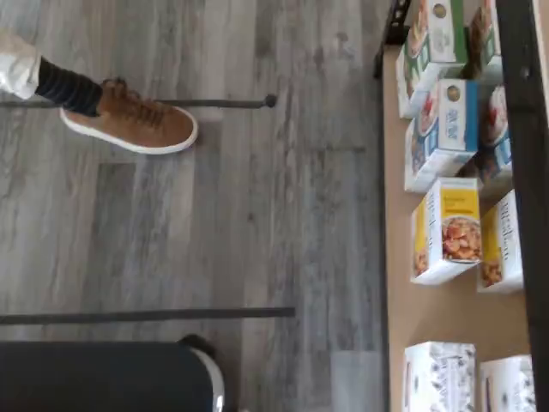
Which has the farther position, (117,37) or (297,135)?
(117,37)

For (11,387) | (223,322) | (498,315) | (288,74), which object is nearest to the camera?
(11,387)

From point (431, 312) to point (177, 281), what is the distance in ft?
1.643

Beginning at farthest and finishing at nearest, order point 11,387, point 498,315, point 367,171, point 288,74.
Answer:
point 288,74
point 367,171
point 498,315
point 11,387

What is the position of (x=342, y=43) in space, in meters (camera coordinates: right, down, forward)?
(0.143, -0.404, 1.223)

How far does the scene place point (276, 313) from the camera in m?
1.032

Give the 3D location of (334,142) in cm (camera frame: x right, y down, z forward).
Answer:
(11.8, -16.0, 114.4)

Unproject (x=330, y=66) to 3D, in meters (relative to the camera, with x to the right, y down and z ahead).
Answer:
(0.114, -0.345, 1.204)

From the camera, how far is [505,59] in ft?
1.354

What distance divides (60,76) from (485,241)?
0.836 m

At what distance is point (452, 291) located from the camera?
3.164 feet

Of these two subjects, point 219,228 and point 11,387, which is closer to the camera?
point 11,387

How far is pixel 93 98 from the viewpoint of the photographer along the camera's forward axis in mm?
1038

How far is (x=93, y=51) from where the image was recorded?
1235mm

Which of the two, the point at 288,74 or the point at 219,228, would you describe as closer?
the point at 219,228

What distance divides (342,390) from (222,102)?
671 mm

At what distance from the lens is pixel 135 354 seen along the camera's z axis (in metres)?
0.680

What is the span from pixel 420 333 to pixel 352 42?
685mm

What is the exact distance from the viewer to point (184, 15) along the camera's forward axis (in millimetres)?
1262

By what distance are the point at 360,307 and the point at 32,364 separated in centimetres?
59.8

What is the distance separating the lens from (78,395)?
0.663 meters

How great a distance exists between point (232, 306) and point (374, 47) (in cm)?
68.0

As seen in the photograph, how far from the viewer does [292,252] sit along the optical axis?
106.9 cm
